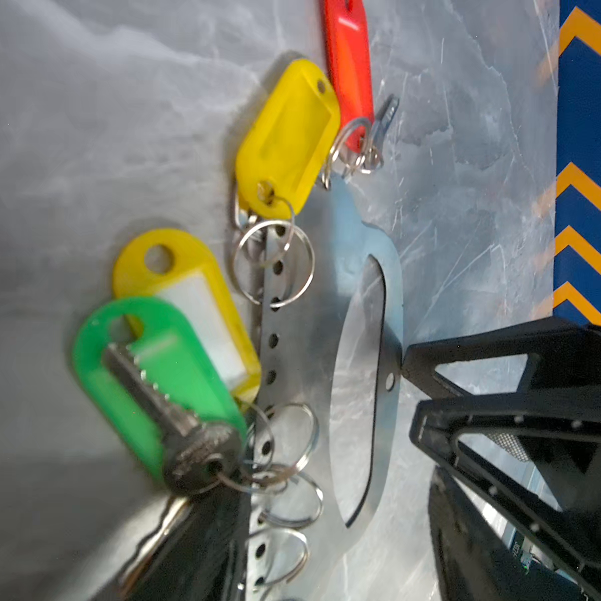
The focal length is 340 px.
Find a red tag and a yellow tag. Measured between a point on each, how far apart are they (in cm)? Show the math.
Red tag: at (348, 63), depth ≈ 11.2 cm
Yellow tag: at (200, 266), depth ≈ 8.0 cm
Difference in the image plane ≈ 7.5 cm
Depth difference = 11.2 - 8.0 = 3.2 cm
Total distance = √(difference in the image plane² + depth difference²) = √(7.5² + 3.2²) = 8.2 cm
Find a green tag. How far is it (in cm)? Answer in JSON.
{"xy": [106, 374], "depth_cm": 6.9}
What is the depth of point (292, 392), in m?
0.11
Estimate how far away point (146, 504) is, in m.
0.08
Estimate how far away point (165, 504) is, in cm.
8.3
